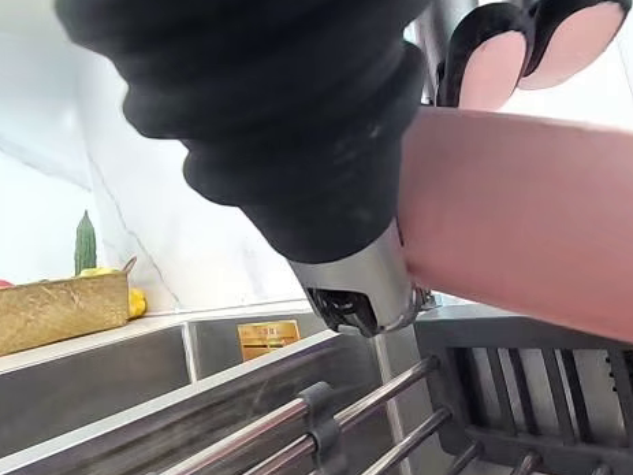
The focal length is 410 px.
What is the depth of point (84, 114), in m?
0.876
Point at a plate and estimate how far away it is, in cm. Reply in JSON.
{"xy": [565, 227], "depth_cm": 8.2}
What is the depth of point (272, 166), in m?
0.063
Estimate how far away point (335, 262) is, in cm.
8.4
